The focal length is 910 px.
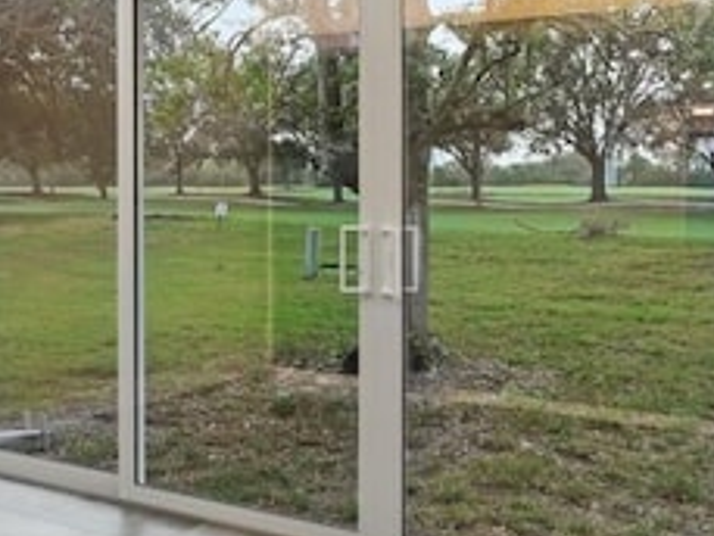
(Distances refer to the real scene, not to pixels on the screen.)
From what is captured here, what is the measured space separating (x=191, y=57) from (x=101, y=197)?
76 centimetres

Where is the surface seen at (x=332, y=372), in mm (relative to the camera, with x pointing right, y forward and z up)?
(-77, 3365, -369)

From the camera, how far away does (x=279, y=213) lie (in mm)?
3436

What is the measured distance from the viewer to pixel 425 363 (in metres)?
3.13

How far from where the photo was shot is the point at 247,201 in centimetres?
353

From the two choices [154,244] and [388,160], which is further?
[154,244]

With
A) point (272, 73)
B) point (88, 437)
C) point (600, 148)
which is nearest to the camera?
point (600, 148)

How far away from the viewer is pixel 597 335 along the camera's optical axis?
2815 mm

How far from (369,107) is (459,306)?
2.45 feet

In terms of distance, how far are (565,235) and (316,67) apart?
3.68ft

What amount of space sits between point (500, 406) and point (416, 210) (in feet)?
2.34

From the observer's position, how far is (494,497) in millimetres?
3053

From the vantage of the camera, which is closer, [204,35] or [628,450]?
[628,450]

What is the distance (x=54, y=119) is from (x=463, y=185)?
2.04 metres

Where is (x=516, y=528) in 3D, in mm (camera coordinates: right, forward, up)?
(528, 2991, -837)

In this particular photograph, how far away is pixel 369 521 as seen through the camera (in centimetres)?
322

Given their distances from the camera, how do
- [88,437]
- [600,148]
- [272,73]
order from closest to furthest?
1. [600,148]
2. [272,73]
3. [88,437]

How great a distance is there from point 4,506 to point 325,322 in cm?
155

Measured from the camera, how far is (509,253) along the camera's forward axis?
294 centimetres

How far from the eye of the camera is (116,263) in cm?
389

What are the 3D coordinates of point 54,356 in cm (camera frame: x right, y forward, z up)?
(-132, 424, -38)

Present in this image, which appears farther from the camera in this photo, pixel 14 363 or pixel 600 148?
pixel 14 363

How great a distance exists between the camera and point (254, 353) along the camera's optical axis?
11.8 ft
